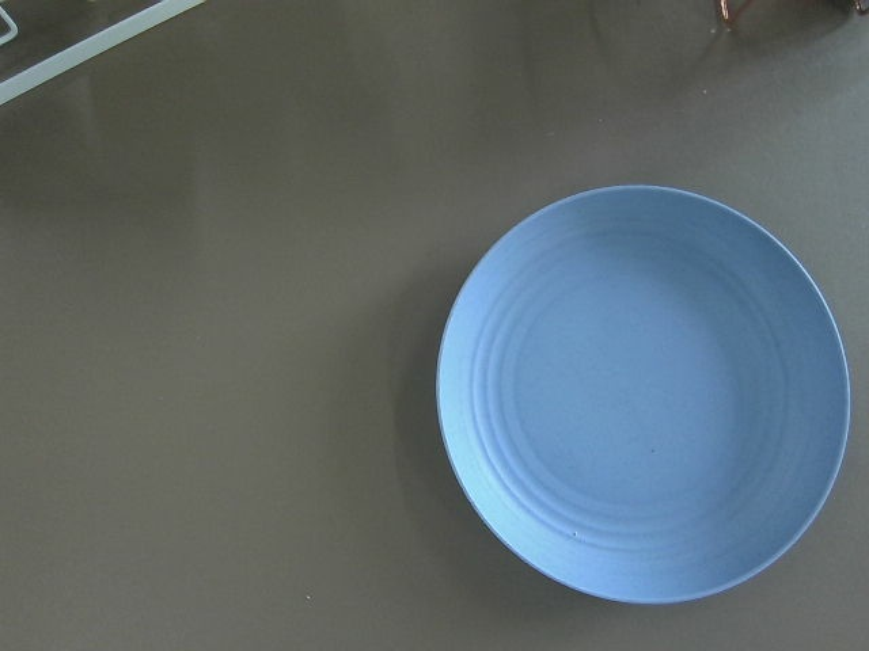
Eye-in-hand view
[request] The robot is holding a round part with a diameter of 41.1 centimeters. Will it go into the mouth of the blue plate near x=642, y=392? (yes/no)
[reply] no
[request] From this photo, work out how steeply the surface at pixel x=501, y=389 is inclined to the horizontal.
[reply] approx. 12°
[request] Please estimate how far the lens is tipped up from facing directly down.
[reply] approx. 7°
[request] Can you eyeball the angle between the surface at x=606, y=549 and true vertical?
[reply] approx. 63°
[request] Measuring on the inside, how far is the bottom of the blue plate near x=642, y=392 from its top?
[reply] approx. 2.4 centimeters
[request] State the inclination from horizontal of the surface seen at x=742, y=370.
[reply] approx. 11°
